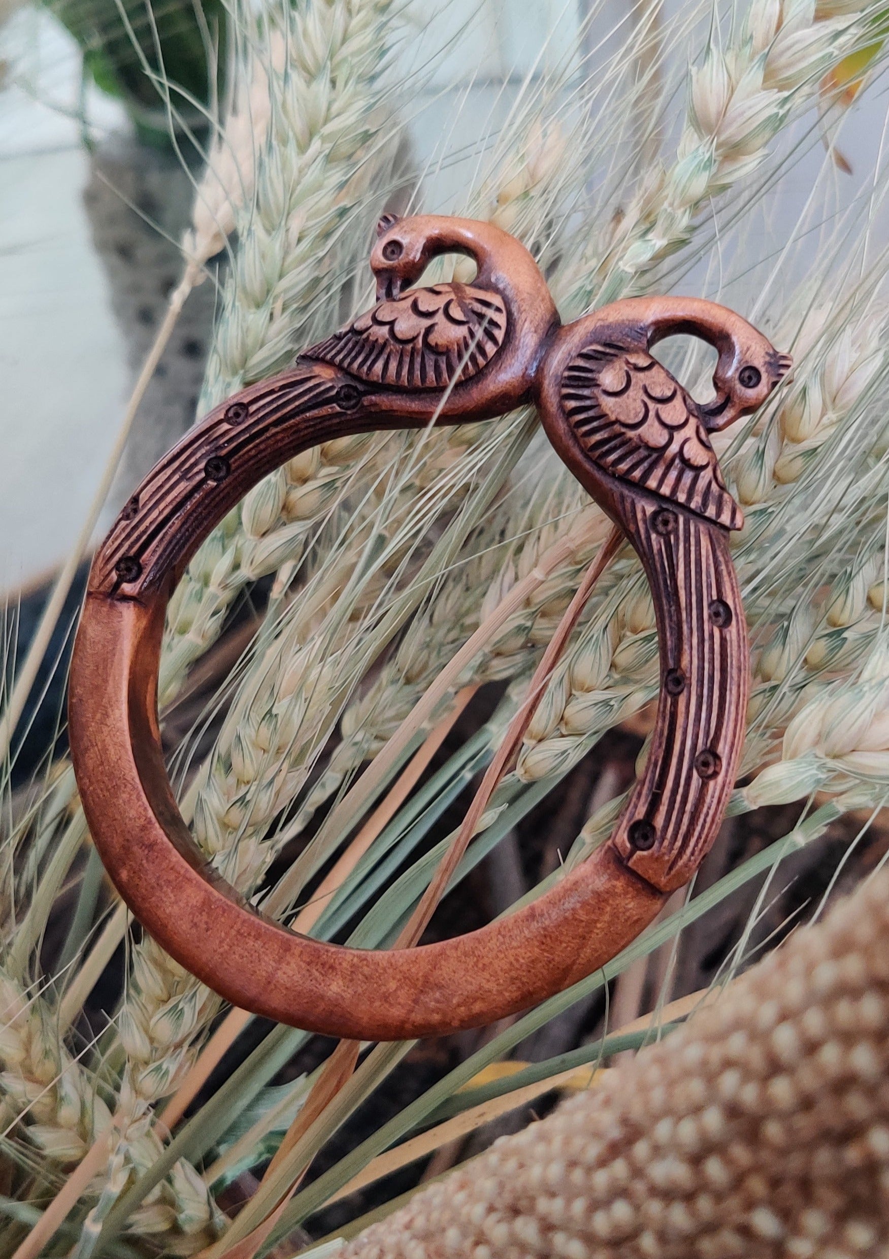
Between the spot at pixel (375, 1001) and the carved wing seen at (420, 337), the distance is 7.2 cm.
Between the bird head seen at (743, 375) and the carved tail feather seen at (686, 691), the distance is 3.5 cm.
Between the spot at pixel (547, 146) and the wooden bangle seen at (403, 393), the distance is 4.7 cm.
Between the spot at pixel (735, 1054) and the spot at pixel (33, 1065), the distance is 9.7 cm.
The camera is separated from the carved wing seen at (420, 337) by 12.3 cm.
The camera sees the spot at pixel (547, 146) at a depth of 14.6 cm.
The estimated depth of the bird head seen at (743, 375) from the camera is 11.9 cm.
